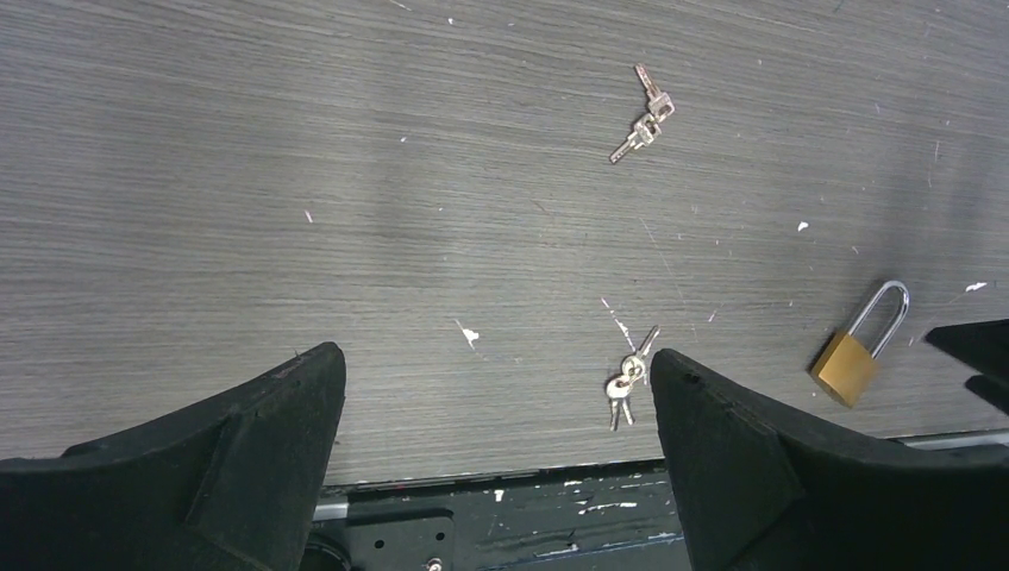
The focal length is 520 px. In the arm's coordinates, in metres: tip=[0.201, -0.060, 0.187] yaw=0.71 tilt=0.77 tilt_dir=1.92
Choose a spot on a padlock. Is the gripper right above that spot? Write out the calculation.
Padlock: at (843, 371)
Going straight down, the gripper lands at: (404, 274)
Gap right in the picture ≈ 0.366 m
Gap up in the picture ≈ -0.096 m
Picture right, in the arm's axes = (cos(yaw), sin(yaw)) = (cos(0.71), sin(0.71)) = (0.758, 0.652)
Picture up, in the arm's axes = (-sin(yaw), cos(yaw)) = (-0.652, 0.758)
Move = gap right × picture right + gap up × picture up = 0.366 × (0.758, 0.652) + (-0.096) × (-0.652, 0.758) = (0.340, 0.166) m
Goal = tip + move = (0.201, -0.060) + (0.340, 0.166) = (0.541, 0.106) m
Length of the move = √(0.340² + 0.166²) = 0.378 m
Lined up (within 0.02 m)? 0.378 ≥ 0.02, so no
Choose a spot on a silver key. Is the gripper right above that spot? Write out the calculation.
Silver key: at (621, 383)
Going straight down, the gripper lands at: (404, 274)
Gap right in the picture ≈ 0.155 m
Gap up in the picture ≈ -0.086 m
Picture right, in the arm's axes = (cos(yaw), sin(yaw)) = (cos(0.71), sin(0.71)) = (0.758, 0.652)
Picture up, in the arm's axes = (-sin(yaw), cos(yaw)) = (-0.652, 0.758)
Move = gap right × picture right + gap up × picture up = 0.155 × (0.758, 0.652) + (-0.086) × (-0.652, 0.758) = (0.174, 0.036) m
Goal = tip + move = (0.201, -0.060) + (0.174, 0.036) = (0.375, -0.024) m
Length of the move = √(0.174² + 0.036²) = 0.178 m
Lined up (within 0.02 m)? 0.178 ≥ 0.02, so no
